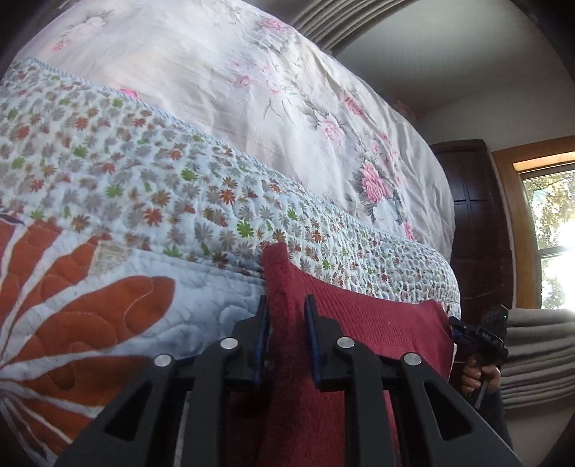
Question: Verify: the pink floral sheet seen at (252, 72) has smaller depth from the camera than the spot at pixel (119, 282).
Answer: no

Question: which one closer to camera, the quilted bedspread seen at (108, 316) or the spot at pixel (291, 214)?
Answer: Closer: the quilted bedspread seen at (108, 316)

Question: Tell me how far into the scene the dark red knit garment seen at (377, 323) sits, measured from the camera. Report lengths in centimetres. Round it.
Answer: I'd estimate 20 cm.

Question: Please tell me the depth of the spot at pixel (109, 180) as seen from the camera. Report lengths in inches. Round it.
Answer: I'd say 4 in.

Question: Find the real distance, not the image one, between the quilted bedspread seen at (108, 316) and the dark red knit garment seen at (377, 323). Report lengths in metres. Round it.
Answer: About 0.22 m apart.

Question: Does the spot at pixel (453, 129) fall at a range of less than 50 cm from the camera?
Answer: no

